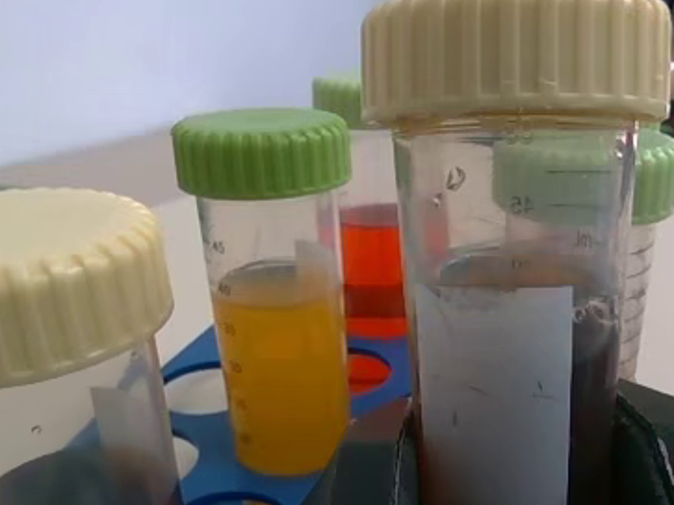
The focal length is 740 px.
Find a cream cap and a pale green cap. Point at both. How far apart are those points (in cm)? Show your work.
Cream cap: pixel (17, 286), depth ≈ 7.5 cm
Pale green cap: pixel (251, 153), depth ≈ 13.6 cm
Offset in the image plane ≈ 3.1 cm
Depth offset = 13.6 − 7.5 = 6.1 cm
Total distance = √(offset in the image plane² + depth offset²) = √(3.1² + 6.1²) = 6.8 cm
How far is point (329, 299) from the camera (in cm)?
15.9
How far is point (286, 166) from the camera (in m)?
0.139
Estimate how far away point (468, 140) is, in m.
0.071
